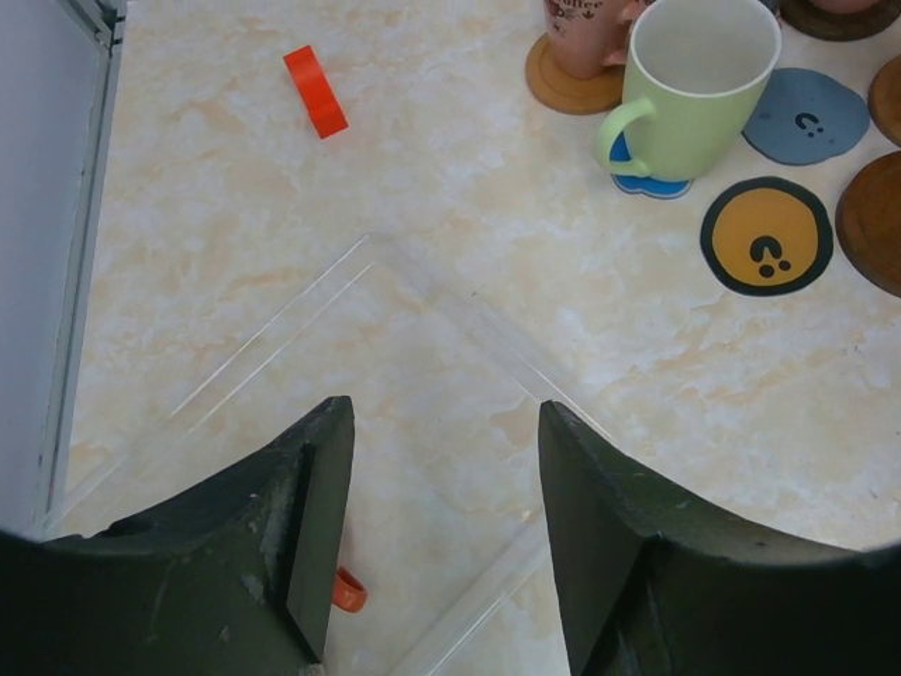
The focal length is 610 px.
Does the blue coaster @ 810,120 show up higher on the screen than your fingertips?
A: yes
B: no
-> A
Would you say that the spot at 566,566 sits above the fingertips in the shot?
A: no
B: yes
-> A
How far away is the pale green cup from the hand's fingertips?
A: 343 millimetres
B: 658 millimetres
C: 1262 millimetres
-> A
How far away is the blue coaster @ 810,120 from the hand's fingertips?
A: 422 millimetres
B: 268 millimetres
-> A
